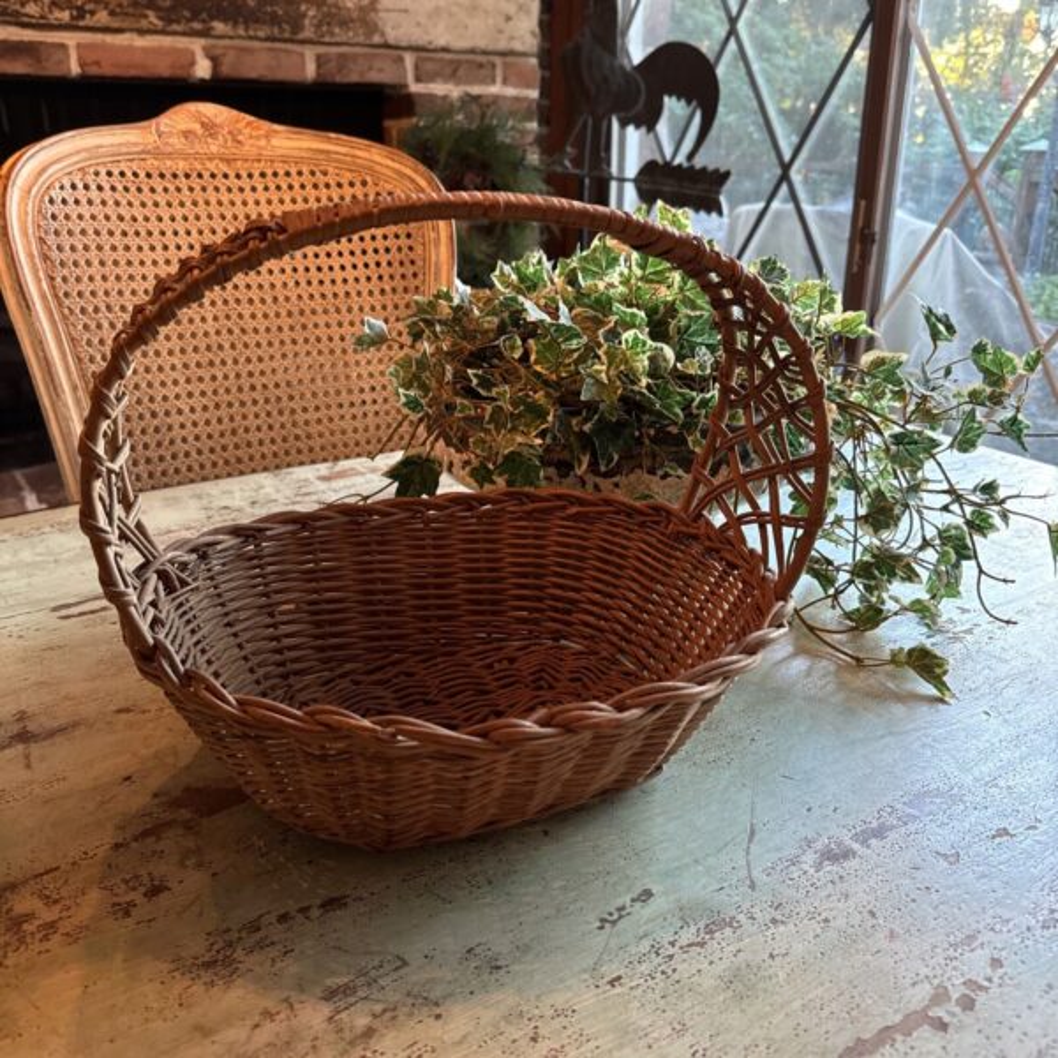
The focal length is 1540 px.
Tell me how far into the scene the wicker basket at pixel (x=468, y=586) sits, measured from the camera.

88cm

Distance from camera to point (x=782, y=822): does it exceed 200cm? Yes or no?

no

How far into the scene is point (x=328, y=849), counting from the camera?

70cm

